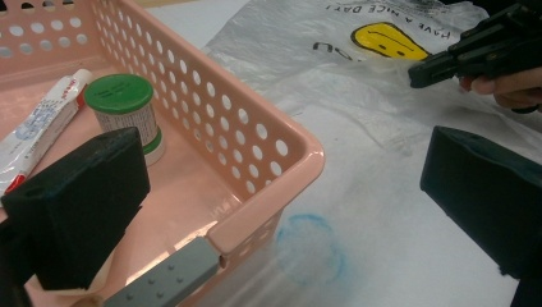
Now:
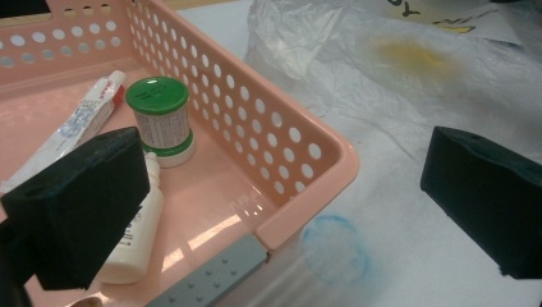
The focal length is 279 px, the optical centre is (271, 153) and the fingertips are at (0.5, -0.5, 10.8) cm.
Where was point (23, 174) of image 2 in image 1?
out of view
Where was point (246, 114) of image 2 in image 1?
[213, 111]
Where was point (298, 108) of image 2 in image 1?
[263, 102]
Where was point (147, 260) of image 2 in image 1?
[108, 269]
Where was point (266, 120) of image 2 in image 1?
[233, 117]
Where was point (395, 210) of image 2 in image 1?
[372, 207]
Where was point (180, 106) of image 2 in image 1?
[144, 104]
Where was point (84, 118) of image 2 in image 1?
[43, 119]
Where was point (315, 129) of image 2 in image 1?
[280, 125]
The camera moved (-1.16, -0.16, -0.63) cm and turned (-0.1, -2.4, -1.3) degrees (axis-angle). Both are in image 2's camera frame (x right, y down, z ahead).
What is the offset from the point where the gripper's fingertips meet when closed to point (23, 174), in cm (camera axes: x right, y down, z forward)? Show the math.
Match in image 1: out of view, so can't triangulate
Depth by eye ≈ 17.8 cm
Right of the camera ≈ -16.0 cm
Down from the camera ≈ 1.3 cm
Offset = (right, down, depth) - fingertips = (-16.0, 1.3, 17.8) - (0.5, -0.5, 10.8) = (-16.5, 1.8, 7.0) cm
Between the fingers? no
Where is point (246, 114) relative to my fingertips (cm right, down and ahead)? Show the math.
Match in image 1: (213, 111)
Lens distortion: small
With the camera's turn undone = (213, 111) rotated by (0.1, 2.4, 1.3) degrees = (226, 110)
Shift in x = 226 - 246 = -20 px
Pixels from centre = 226 - 271 = -45 px
Depth = (focal length * move right - pixels from centre * move ahead) / shift = (279 * (-1.16) - (-45) * (-0.63)) / (-20) = (-323.64 - 28.35) / (-20) = -351.99 / (-20) = 17.6 cm
Right of the camera = (x - centre x) * depth / focal length = (246 - 271) * 17.6 / 279 = -1.6 cm
Down from the camera = (y - centre y) * depth / focal length = (114 - 153) * 17.6 / 279 = -2.5 cm
Offset = (right, down, depth) - fingertips = (-1.6, -2.5, 17.6) - (0.5, -0.5, 10.8) = (-2.1, -2.0, 6.8) cm
Between the fingers? no
